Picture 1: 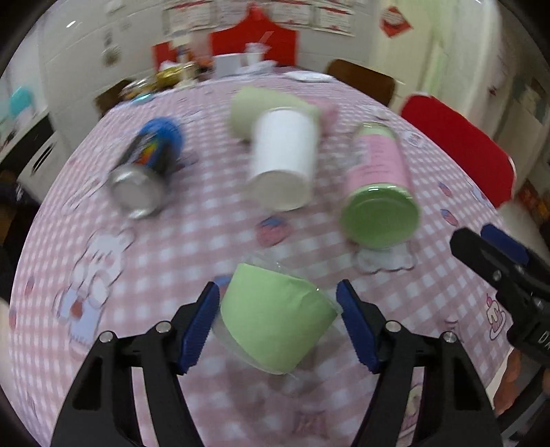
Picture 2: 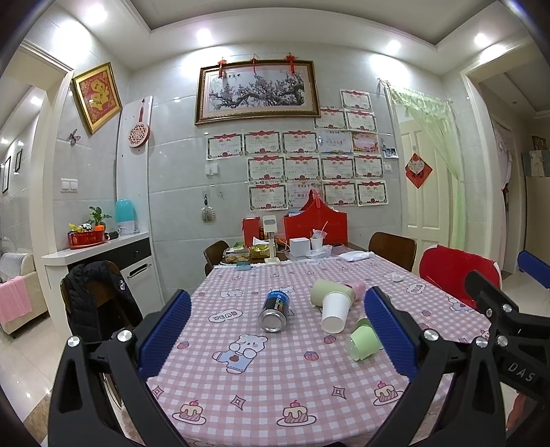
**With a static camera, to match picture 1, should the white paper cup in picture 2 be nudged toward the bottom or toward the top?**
toward the top

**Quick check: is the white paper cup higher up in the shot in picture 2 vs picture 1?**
no

